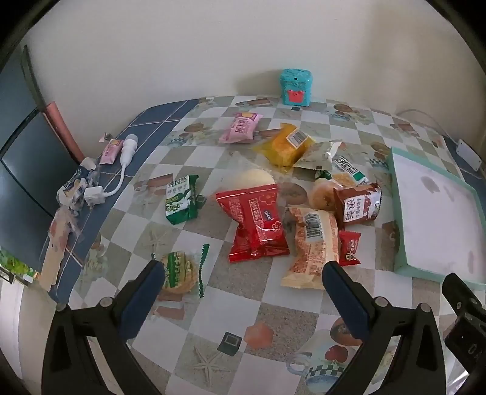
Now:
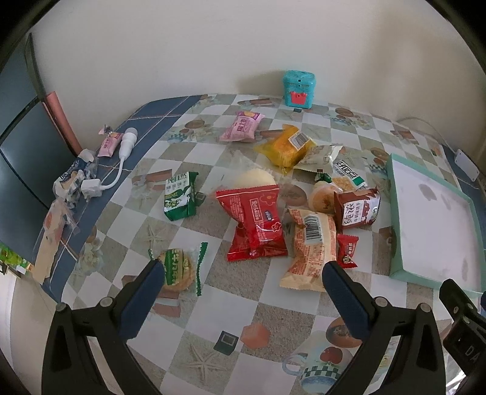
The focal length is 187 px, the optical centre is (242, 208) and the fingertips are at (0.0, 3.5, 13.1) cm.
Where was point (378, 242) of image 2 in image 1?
[381, 238]
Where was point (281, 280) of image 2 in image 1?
[283, 280]
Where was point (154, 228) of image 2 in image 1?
[157, 233]
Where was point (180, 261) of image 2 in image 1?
[182, 264]
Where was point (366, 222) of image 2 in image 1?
[368, 217]
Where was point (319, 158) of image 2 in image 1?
[318, 155]
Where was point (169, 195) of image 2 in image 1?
[170, 199]
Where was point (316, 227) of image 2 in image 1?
[317, 225]
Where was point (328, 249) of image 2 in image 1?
[330, 247]
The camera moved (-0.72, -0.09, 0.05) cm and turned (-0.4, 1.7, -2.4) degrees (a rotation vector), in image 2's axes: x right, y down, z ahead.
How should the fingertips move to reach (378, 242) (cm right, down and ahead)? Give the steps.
In image 1: (381, 238)
Lens distortion: too large to triangulate
Depth: about 20.5 cm
Right of the camera: about 18.8 cm
Down from the camera: about 4.7 cm
From the fingertips = (right, down, depth) - fingertips = (18.8, 4.7, 20.5) - (0.0, 3.5, 13.1) = (18.8, 1.2, 7.4) cm
Between the fingers? no
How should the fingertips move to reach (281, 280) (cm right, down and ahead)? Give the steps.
In image 1: (283, 280)
Lens distortion: small
Corrected for the turn = (283, 280) rotated by (0.4, -1.7, 2.4) degrees = (274, 280)
Disparity in x = 274 - 281 = -7 px, too small to triangulate
Depth: about 17.6 cm
Right of the camera: about 4.0 cm
Down from the camera: about 7.3 cm
From the fingertips = (right, down, depth) - fingertips = (4.0, 7.3, 17.6) - (0.0, 3.5, 13.1) = (4.0, 3.8, 4.5) cm
Between the fingers? no
